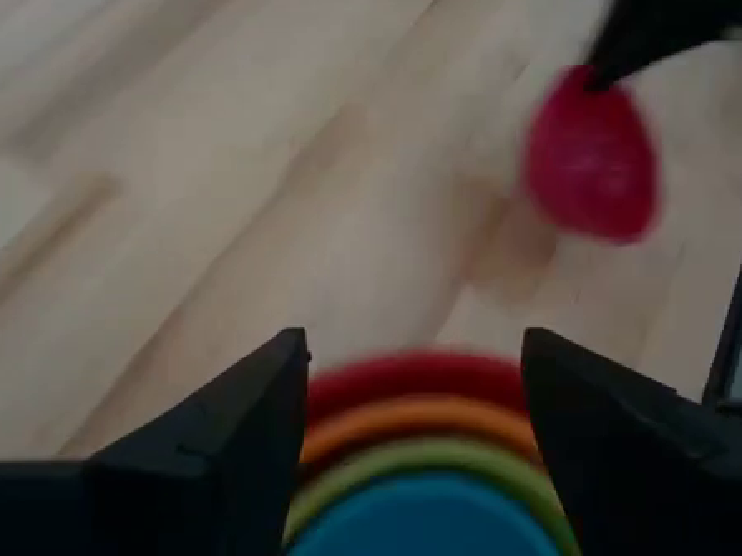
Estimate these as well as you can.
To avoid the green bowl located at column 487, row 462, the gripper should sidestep left.
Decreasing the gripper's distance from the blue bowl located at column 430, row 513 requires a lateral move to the right.
